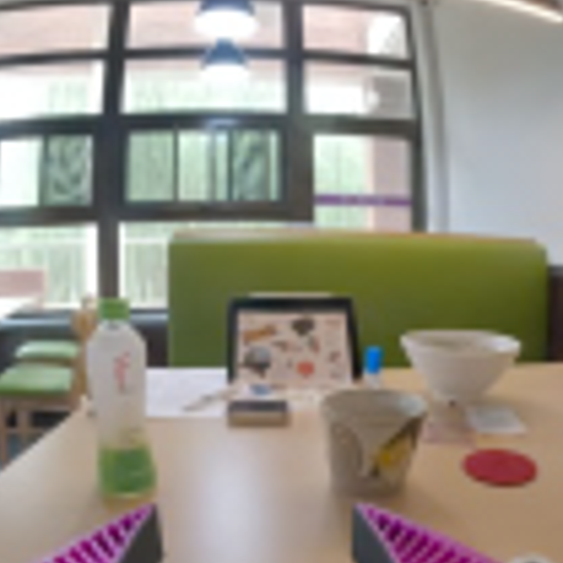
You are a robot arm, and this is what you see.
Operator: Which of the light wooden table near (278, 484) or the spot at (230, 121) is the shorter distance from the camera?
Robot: the light wooden table near (278, 484)
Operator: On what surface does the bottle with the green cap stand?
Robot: The bottle stands on the light wooden table.
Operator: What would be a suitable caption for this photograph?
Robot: Bottle, cup and bowl by a green bench
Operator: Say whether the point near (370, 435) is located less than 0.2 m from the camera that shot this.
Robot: no
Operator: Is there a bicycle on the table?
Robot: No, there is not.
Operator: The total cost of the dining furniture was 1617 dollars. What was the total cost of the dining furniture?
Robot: The total cost of the dining furniture was 1617 dollars.
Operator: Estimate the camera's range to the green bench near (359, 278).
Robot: 1.50 m
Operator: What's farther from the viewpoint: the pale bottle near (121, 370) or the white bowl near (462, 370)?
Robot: the white bowl
